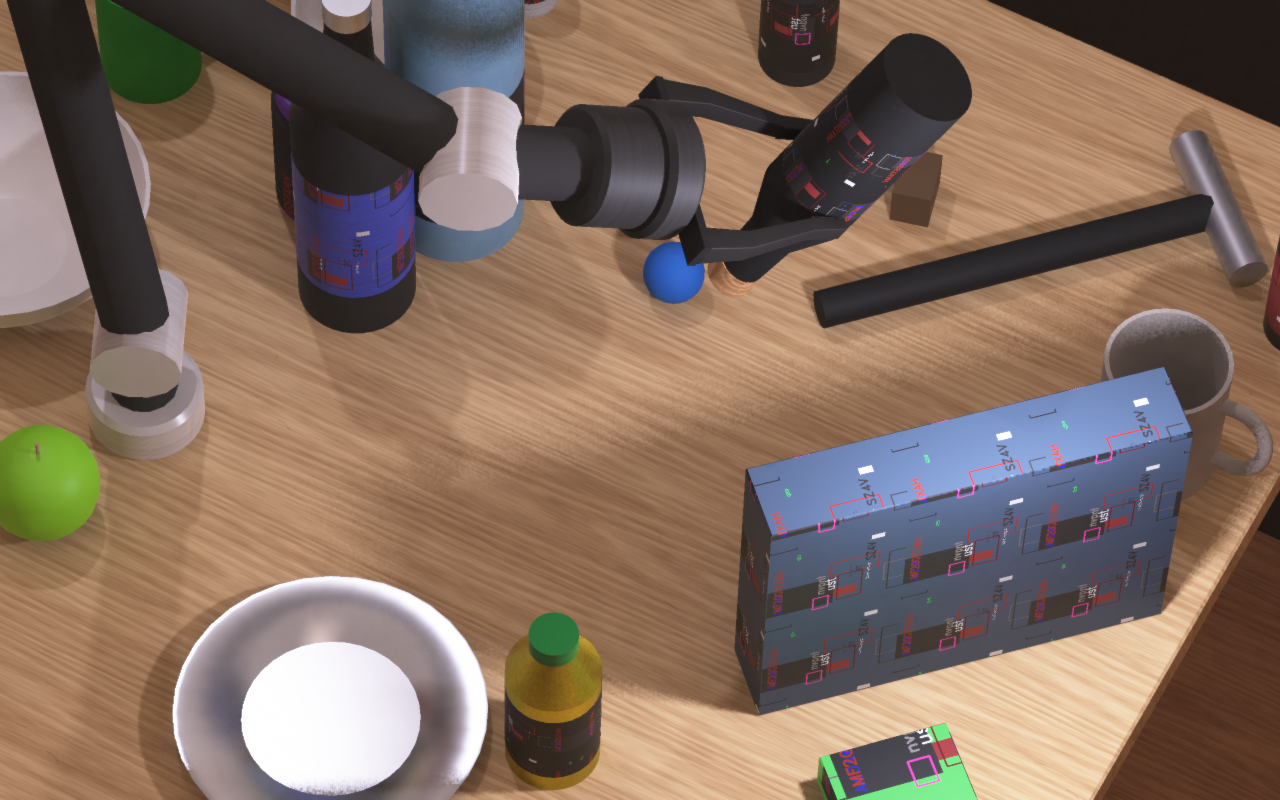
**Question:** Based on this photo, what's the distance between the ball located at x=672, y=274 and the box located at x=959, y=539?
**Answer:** Going straight from the ball located at x=672, y=274 to the box located at x=959, y=539 covers 34 cm.

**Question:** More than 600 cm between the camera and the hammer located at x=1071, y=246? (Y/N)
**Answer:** N

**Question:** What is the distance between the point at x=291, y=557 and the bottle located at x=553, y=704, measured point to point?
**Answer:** From the point at x=291, y=557 to the bottle located at x=553, y=704 it is 25 cm.

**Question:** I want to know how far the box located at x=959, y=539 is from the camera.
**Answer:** The range from the camera to the box located at x=959, y=539 is 342 cm.

